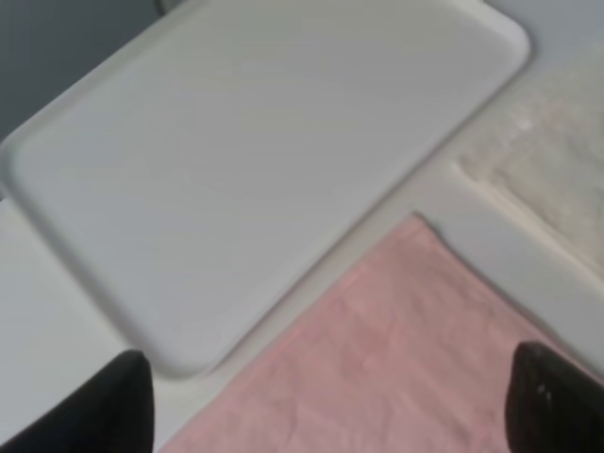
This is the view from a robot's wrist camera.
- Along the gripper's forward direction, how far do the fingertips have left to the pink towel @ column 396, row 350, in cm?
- 19.7 centimeters.
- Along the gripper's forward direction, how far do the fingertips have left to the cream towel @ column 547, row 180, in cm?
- 27.7 centimeters.
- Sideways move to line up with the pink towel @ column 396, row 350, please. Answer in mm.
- Right 53 millimeters.
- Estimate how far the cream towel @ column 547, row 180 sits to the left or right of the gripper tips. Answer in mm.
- Right 164 millimeters.
